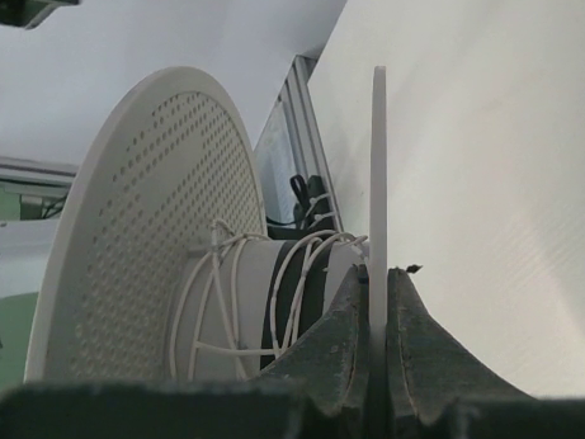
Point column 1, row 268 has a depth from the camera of 49.7 centimetres.
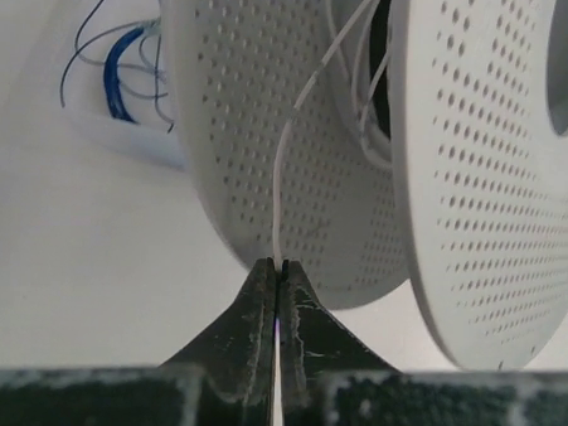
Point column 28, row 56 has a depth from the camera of 45.8 centimetres.
